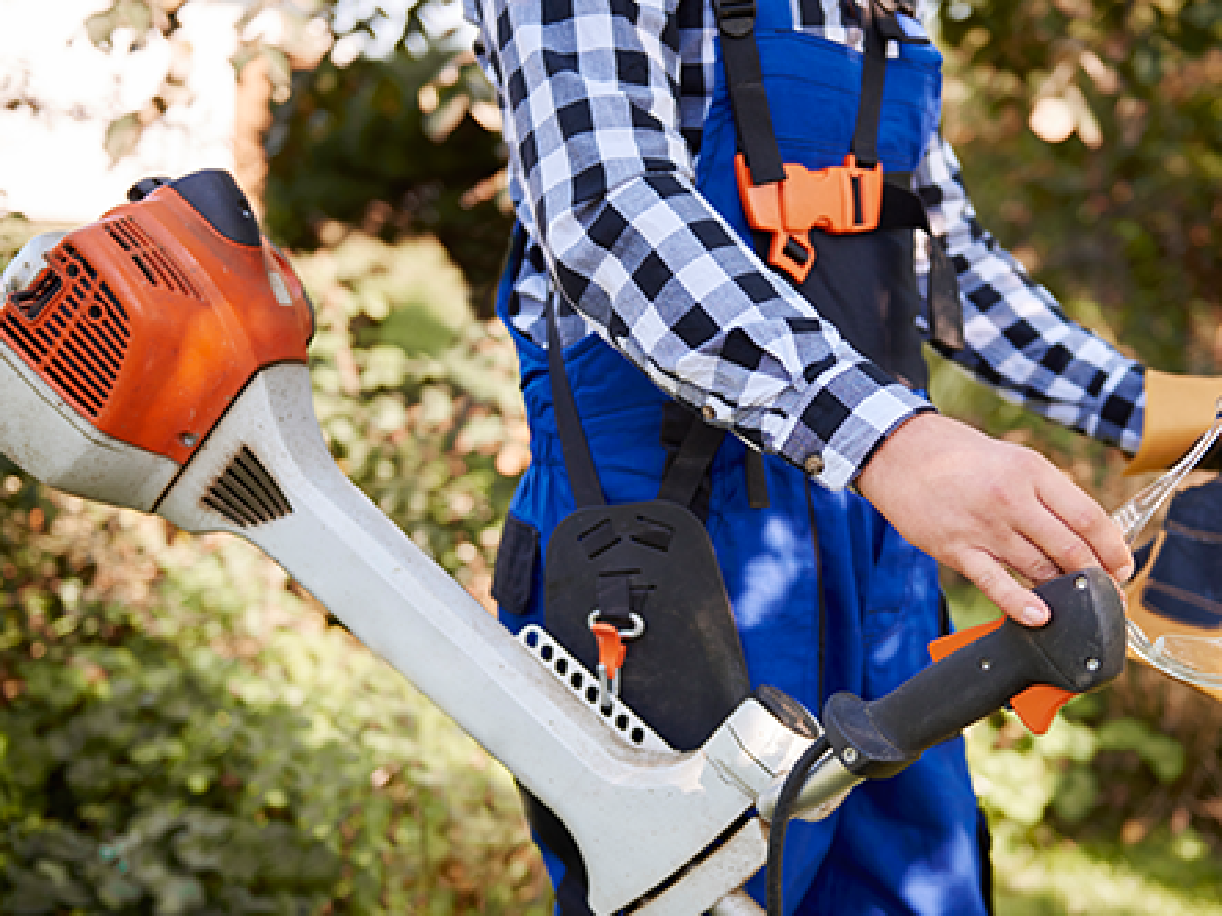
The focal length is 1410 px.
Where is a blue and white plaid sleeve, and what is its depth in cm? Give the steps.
Pixel: (1027, 324)
Edge pixels: (917, 172), (1129, 453)
Size in pixels = sqrt((1129 - 917)^2 + (453 - 172)^2) = 352 px
True size ≈ 26.4 cm
Distance = focal length * true size / size in pixels = 1410 * 26.4 / 352 = 105.8 cm
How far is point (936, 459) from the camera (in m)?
0.681
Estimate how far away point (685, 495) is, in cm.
83.9
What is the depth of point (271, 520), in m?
0.849
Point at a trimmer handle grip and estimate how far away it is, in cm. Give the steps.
Pixel: (986, 677)
Edge pixels: (837, 751), (1124, 608)
Size in pixels = sqrt((1124 - 837)^2 + (751 - 608)^2) = 321 px
True size ≈ 15.7 cm
Distance = focal length * true size / size in pixels = 1410 * 15.7 / 321 = 69.0 cm
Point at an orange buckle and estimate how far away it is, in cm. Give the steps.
Pixel: (809, 208)
Edge pixels: (748, 222), (884, 186)
Size in pixels = sqrt((884 - 748)^2 + (222 - 186)^2) = 141 px
True size ≈ 8.4 cm
Distance = focal length * true size / size in pixels = 1410 * 8.4 / 141 = 84.0 cm
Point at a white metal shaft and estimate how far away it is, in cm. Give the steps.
Pixel: (467, 658)
Edge pixels: (219, 426), (726, 889)
Size in pixels = sqrt((726 - 219)^2 + (889 - 426)^2) = 687 px
True size ≈ 39.9 cm
Distance = focal length * true size / size in pixels = 1410 * 39.9 / 687 = 81.9 cm
